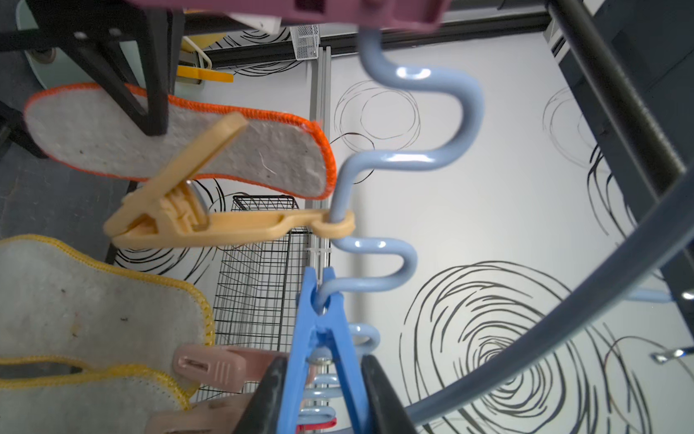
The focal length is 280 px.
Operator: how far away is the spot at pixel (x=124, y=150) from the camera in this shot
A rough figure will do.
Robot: 20cm
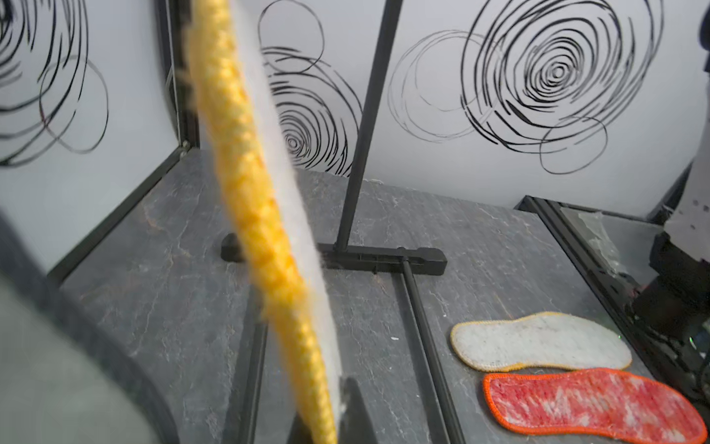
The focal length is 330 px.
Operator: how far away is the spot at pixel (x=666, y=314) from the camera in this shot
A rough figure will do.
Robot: 47cm
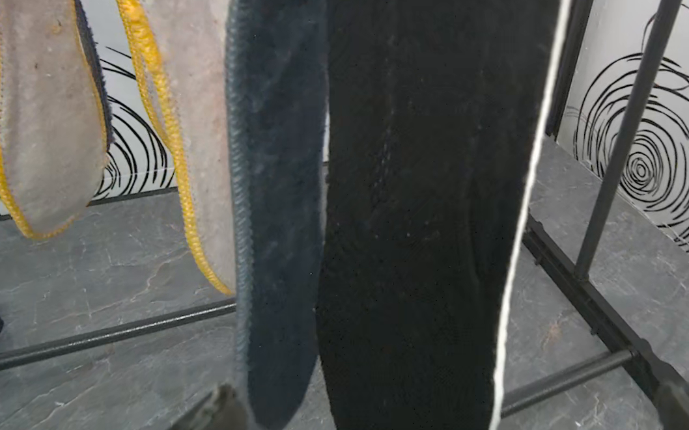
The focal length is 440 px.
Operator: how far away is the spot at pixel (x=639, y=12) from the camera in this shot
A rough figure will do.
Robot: 57cm
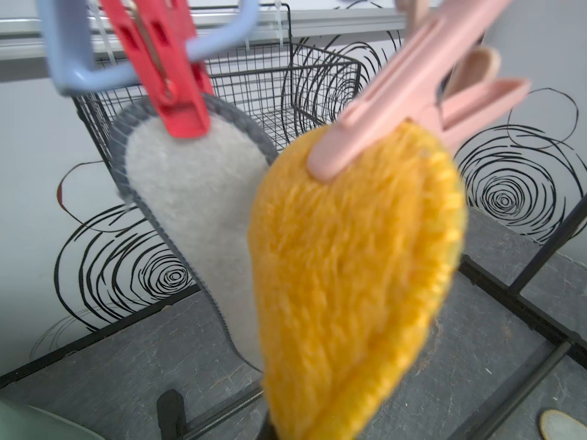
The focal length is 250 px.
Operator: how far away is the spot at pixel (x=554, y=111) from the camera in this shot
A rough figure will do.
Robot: 49cm
